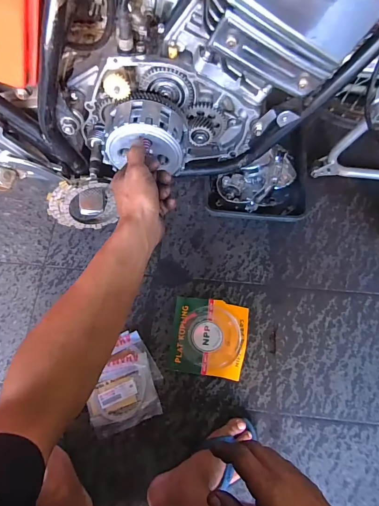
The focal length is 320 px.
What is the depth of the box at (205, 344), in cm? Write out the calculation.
Edge pixels: (215, 299), (203, 375)
Real size ≈ 18.0 cm
Size in pixels = √((215 − 203)² + (375 − 299)²) = 77 px
Depth = focal length × real size / size in pixels = 320 × 18.0 / 77 = 74.8 cm
